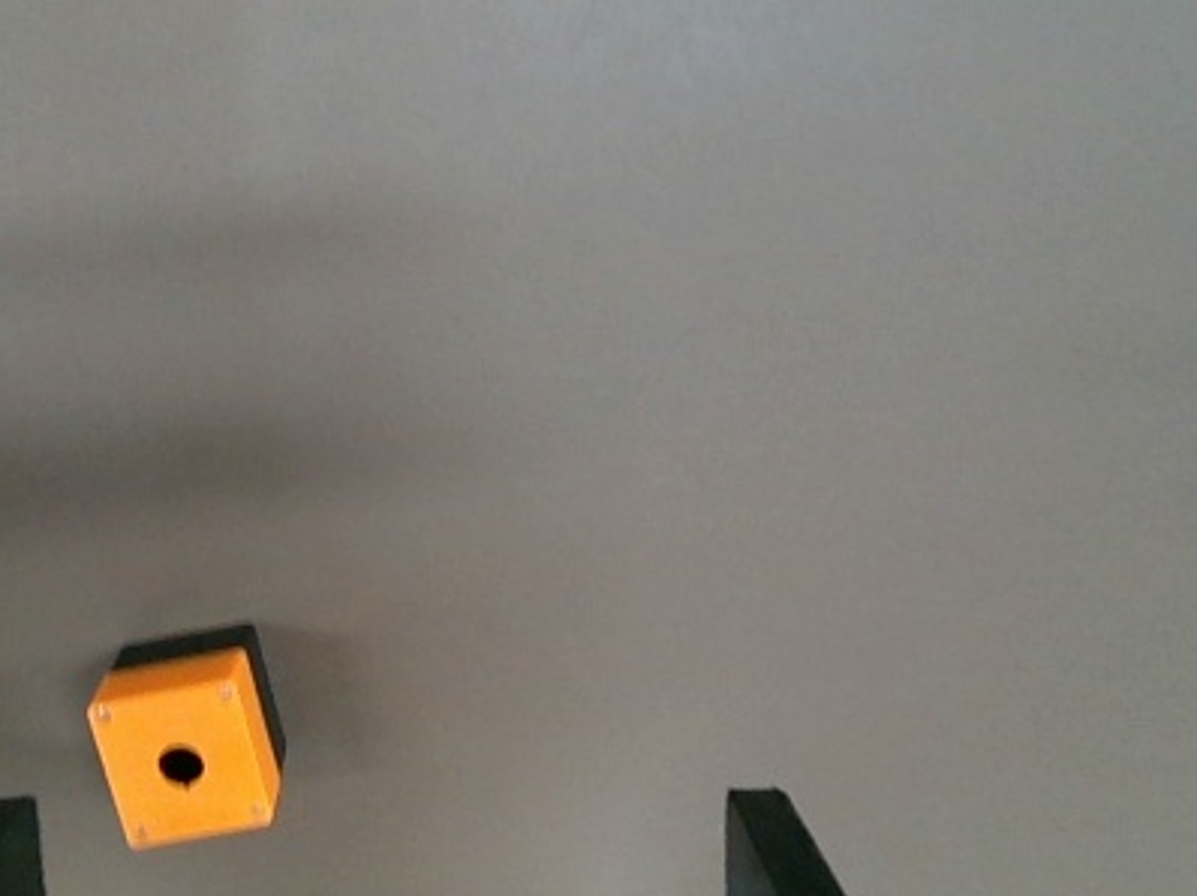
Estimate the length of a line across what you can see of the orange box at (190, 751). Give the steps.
Real span ≈ 9.9 cm
Endpoints: (167, 638), (207, 835)
Span in the image = sqrt((207 - 167)^2 + (835 - 638)^2) = 201 px
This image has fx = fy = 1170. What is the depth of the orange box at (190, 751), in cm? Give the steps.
Depth = focal length * real span / span in the image = 1170 * 9.9 / 201 = 57.6 cm
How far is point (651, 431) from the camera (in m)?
0.58
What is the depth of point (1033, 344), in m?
0.57
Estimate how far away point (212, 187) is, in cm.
54.4
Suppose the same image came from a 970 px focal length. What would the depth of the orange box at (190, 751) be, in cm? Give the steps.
Depth = focal length * real span / span in the image = 970 * 9.9 / 201 = 47.8 cm
